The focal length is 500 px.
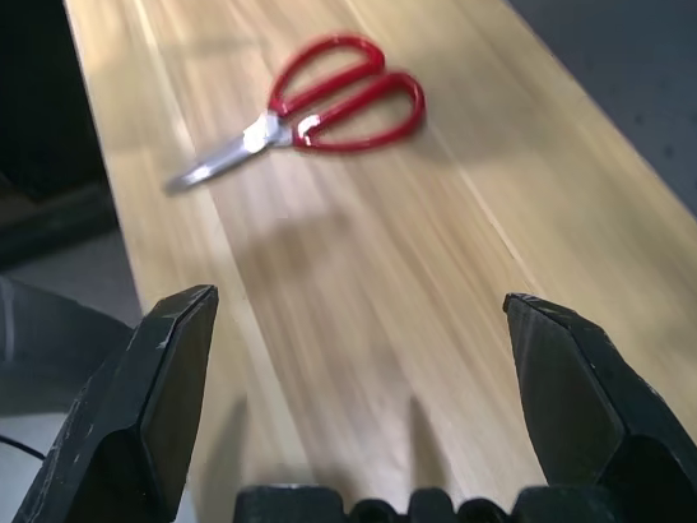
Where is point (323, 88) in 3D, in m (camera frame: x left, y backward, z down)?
(0.016, -0.321, -0.108)

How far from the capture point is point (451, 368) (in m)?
0.239

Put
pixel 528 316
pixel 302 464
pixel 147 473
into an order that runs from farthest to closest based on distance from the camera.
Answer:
1. pixel 302 464
2. pixel 528 316
3. pixel 147 473

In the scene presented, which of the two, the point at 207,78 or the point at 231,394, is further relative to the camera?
the point at 207,78

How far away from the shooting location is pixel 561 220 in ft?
0.909

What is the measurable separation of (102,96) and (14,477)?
771 mm

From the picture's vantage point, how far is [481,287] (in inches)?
10.18

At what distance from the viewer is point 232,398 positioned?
0.773ft

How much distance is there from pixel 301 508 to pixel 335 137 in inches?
10.68

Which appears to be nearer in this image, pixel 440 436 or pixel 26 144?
pixel 440 436

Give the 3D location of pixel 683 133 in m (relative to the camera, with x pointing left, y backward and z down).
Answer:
(-0.171, -0.270, -0.065)

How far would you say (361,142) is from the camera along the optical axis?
30.2 cm

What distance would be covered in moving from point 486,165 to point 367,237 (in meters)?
0.083

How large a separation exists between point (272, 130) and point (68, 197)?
882 millimetres

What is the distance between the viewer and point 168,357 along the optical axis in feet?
0.300

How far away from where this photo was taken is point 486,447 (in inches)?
8.69

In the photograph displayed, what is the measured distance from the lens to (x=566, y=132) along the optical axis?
308 mm

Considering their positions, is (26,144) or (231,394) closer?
(231,394)

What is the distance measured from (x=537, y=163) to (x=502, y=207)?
0.124ft

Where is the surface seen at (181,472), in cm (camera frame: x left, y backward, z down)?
(3.2, -9.4, 4.0)

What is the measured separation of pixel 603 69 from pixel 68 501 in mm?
335

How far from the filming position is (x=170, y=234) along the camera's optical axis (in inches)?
11.01

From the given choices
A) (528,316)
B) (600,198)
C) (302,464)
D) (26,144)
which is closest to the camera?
(528,316)
